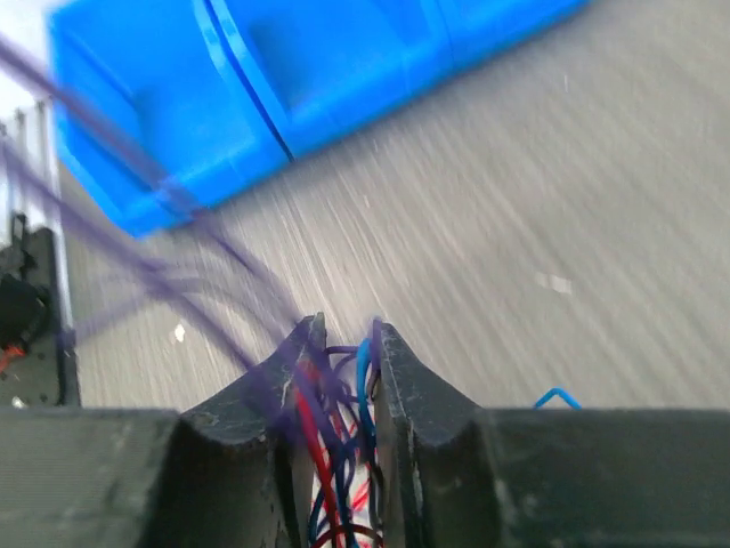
**Locate a blue bin and estimate the distance from the camera (cm).**
<303, 80>, 48.4 centimeters

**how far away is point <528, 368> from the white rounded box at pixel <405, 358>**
I can't see the white rounded box here.

**For point <575, 234> and point <655, 377>, whose distance to the camera is larger?**
Point <575, 234>

